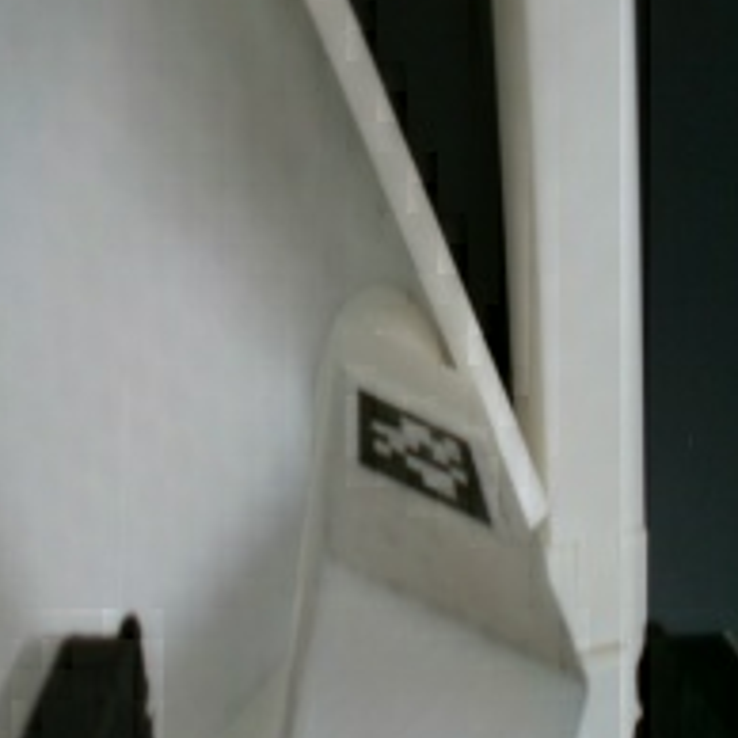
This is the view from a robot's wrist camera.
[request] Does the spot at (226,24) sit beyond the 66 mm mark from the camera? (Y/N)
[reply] Y.
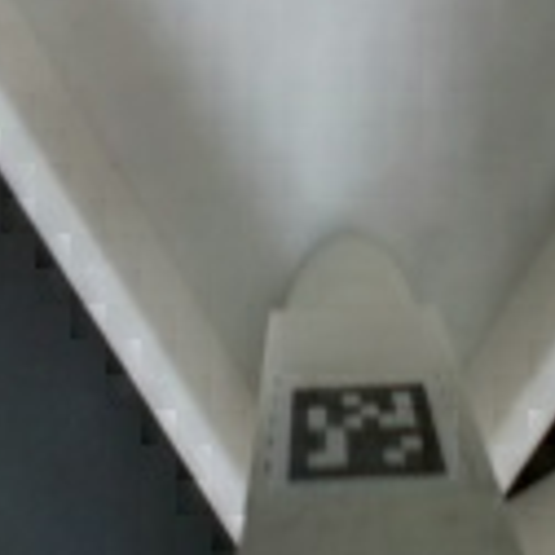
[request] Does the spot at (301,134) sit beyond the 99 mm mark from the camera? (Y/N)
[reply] Y.
